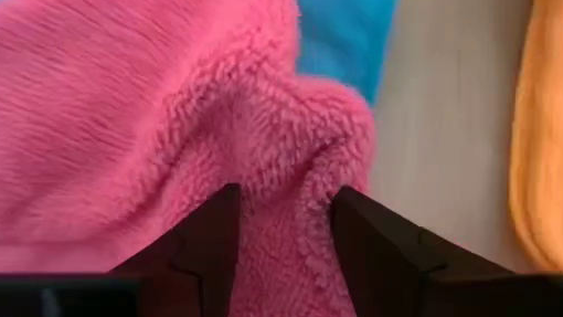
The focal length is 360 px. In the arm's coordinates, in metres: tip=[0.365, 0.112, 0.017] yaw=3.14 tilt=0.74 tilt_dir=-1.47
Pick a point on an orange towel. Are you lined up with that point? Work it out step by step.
Orange towel: pixel (562, 129)
Where the gripper would land, going straight down: (293, 197)
Offset right in the image ≈ 0.100 m
Offset up in the image ≈ 0.027 m
Image right, in the arm's axes = (cos(yaw), sin(yaw)) = (cos(3.14), sin(3.14)) = (-1.000, 0.002)
Image up, in the arm's axes = (-sin(yaw), cos(yaw)) = (-0.002, -1.000)
Move = offset right × image right + offset up × image up = 0.100 × (-1.000, 0.002) + 0.027 × (-0.002, -1.000) = (-0.100, -0.027) m
New position = tip + move = (0.365, 0.112) + (-0.100, -0.027) = (0.265, 0.085) m
Distance to move = √((-0.100)² + (-0.027)²) = 0.104 m
Lined up (within 0.02 m)? 0.104 ≥ 0.02, so no
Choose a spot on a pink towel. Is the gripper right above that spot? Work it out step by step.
Pink towel: pixel (108, 96)
Where the gripper would land, going straight down: (293, 197)
Offset right in the image ≈ -0.061 m
Offset up in the image ≈ 0.034 m
Image right, in the arm's axes = (cos(yaw), sin(yaw)) = (cos(3.14), sin(3.14)) = (-1.000, 0.002)
Image up, in the arm's axes = (-sin(yaw), cos(yaw)) = (-0.002, -1.000)
Move = offset right × image right + offset up × image up = -0.061 × (-1.000, 0.002) + 0.034 × (-0.002, -1.000) = (0.061, -0.034) m
New position = tip + move = (0.365, 0.112) + (0.061, -0.034) = (0.426, 0.078) m
Distance to move = √(0.061² + (-0.034)²) = 0.070 m
Lined up (within 0.02 m)? 0.070 ≥ 0.02, so no
